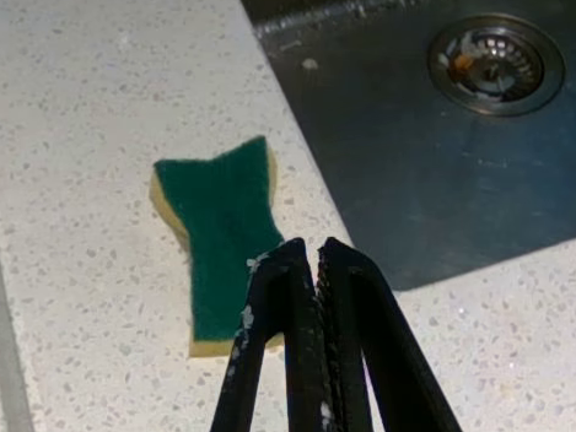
Which side edge of the image is the drain not close to, right or left?
left
Suppose the drain is pushed on its left side, camera view. Does it slide toward the sponge?
no
